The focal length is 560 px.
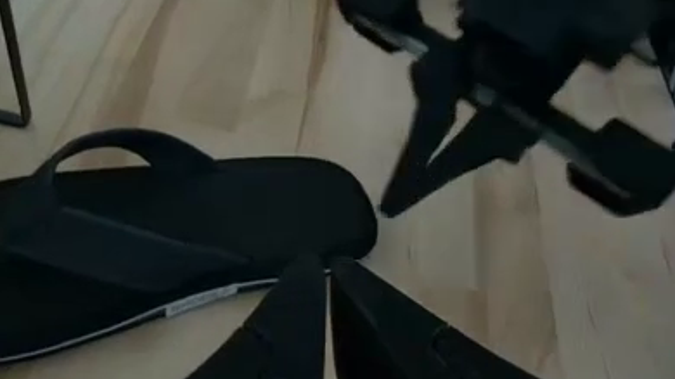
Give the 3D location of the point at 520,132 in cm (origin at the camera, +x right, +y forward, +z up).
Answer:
(8.8, 28.4, 2.8)

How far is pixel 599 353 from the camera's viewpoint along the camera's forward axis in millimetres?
368

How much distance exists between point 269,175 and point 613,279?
247 millimetres

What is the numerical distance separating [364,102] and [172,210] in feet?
0.621

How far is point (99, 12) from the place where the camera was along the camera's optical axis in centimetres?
44.4

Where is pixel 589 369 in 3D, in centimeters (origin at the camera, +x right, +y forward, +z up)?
(15.2, 35.9, -11.0)

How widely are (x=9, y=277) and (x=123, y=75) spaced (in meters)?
0.190

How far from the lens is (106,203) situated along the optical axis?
327 millimetres

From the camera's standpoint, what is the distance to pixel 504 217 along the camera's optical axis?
416mm

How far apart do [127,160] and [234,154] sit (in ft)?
0.241

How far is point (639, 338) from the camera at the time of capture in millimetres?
382

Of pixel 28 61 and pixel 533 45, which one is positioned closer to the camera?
pixel 533 45

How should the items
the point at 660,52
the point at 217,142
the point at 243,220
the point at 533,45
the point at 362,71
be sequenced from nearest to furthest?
the point at 533,45 < the point at 243,220 < the point at 217,142 < the point at 362,71 < the point at 660,52

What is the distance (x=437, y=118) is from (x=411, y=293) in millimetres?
121

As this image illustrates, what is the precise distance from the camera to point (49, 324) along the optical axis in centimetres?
26.9

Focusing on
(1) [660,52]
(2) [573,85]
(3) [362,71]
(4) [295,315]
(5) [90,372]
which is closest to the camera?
(4) [295,315]

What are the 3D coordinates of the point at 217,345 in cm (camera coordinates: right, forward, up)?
(-6.8, 30.7, -8.7)

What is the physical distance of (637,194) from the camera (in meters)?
0.262

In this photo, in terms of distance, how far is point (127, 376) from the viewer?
28.4cm

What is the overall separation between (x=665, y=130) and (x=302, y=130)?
33.3cm

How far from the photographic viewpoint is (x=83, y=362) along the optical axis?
0.282 meters

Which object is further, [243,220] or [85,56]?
[85,56]

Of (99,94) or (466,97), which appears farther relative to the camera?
(99,94)
